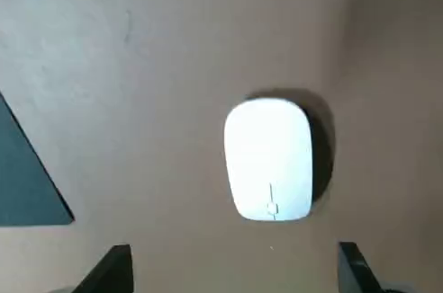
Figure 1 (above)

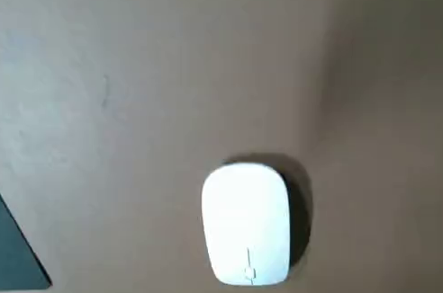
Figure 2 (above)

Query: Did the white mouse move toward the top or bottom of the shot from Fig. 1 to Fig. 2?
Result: bottom
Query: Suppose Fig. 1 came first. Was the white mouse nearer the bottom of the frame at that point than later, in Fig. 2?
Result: no
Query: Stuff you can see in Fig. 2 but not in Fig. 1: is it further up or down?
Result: up
